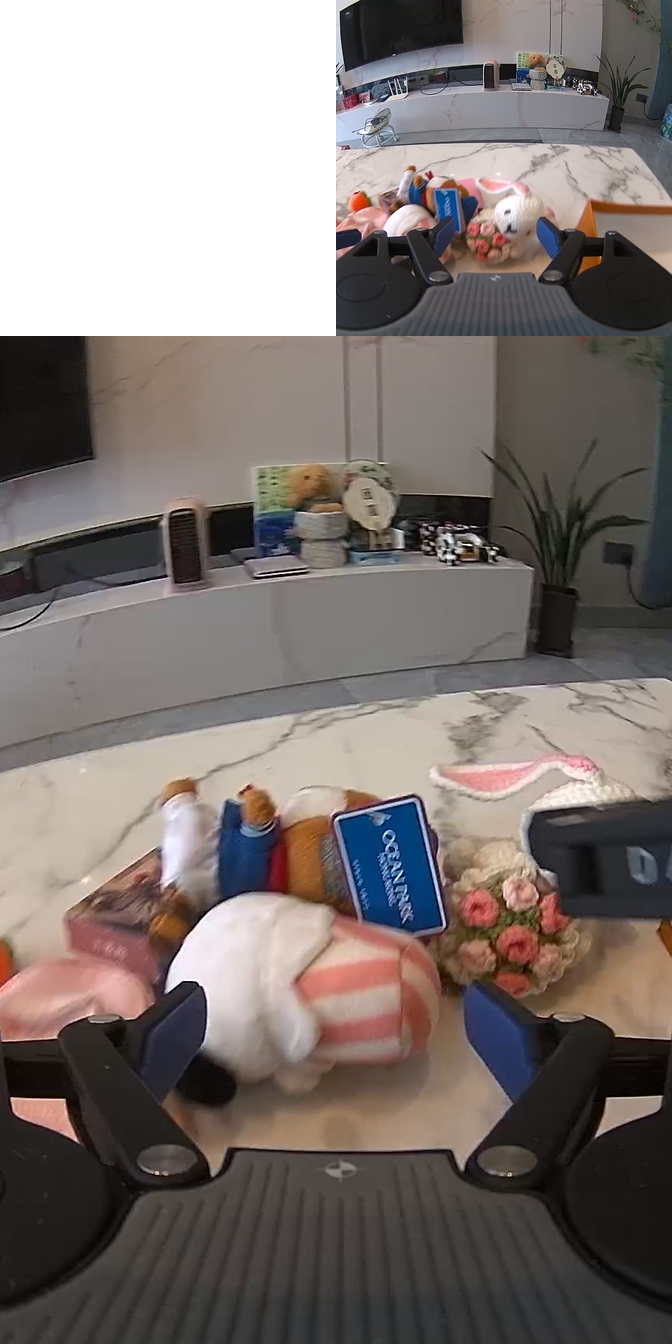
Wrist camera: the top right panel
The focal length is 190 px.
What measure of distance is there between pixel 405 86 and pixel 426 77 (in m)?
0.199

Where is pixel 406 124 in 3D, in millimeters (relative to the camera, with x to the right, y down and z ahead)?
(-815, -372, 1454)

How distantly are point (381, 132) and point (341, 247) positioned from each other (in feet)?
4.597

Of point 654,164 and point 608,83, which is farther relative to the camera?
point 608,83

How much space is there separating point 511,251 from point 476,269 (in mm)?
61

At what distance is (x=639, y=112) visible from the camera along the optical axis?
170.9 cm

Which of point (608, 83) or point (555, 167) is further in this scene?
point (608, 83)

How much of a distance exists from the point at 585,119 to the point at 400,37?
1698 mm

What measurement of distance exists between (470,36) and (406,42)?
1.736 feet

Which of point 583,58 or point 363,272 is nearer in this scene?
point 363,272

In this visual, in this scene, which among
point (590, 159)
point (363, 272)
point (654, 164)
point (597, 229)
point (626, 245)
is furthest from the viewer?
point (654, 164)

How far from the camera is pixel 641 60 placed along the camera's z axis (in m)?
1.355

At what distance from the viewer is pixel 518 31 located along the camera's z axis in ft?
4.226

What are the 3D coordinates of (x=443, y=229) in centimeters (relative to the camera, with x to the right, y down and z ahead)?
(-3.6, 3.6, 10.6)

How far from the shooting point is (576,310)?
39 millimetres

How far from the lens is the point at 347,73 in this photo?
131.0 centimetres

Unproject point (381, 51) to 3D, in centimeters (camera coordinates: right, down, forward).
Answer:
(-103.2, -101.2, 119.2)

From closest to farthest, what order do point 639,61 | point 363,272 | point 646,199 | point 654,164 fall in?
point 363,272
point 646,199
point 654,164
point 639,61

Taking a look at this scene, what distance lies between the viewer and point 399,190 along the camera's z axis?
268 millimetres

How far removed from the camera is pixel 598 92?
1.421 meters

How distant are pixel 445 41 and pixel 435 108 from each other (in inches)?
21.87

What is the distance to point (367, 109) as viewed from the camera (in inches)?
52.71

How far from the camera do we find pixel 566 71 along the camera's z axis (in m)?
1.495
